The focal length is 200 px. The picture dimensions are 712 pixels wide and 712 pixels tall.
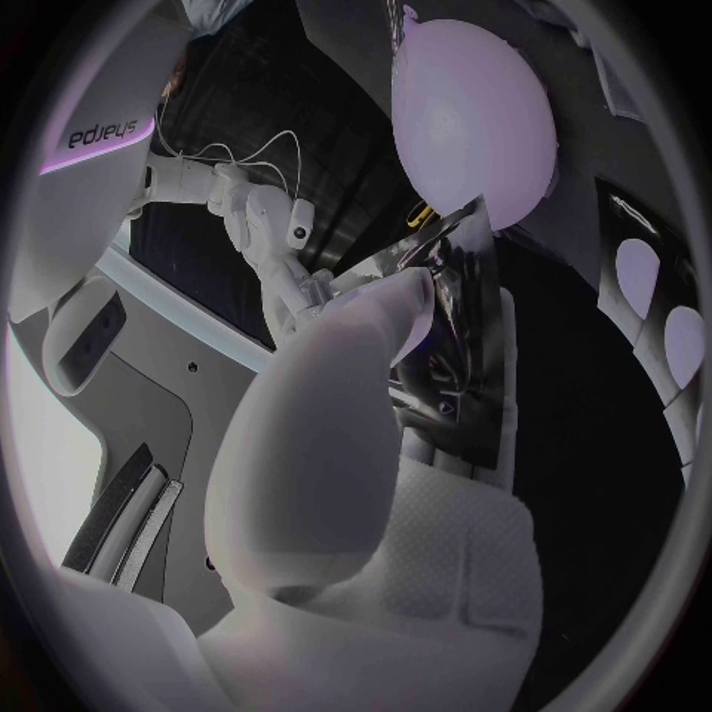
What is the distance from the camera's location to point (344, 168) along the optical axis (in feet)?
3.255

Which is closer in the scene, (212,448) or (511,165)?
(511,165)

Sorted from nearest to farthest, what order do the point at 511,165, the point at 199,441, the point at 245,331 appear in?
the point at 511,165
the point at 199,441
the point at 245,331

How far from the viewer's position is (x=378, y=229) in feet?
4.074

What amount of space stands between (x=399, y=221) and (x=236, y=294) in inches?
52.32

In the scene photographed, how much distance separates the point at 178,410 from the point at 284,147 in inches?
58.22

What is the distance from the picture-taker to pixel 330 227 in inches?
48.01

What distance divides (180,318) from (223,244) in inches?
25.57

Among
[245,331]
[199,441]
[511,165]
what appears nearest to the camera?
[511,165]

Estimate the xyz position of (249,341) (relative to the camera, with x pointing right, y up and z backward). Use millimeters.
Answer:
(-981, 111, -1683)

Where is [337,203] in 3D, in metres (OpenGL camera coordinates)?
(-0.126, 0.771, -1.126)

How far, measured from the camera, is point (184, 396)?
1111 mm

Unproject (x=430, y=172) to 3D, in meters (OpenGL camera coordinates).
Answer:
(0.062, 0.125, -0.137)

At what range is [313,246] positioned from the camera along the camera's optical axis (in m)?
1.289

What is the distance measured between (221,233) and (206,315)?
633 millimetres

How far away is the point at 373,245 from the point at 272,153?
2.598 ft

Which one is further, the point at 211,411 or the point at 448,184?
the point at 211,411

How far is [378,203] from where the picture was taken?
1140mm

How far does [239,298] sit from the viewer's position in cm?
147.6

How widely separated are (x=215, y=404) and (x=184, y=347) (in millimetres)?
451

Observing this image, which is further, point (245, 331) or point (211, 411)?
point (245, 331)

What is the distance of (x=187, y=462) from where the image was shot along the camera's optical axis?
3.192 ft

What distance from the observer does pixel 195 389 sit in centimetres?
118.7
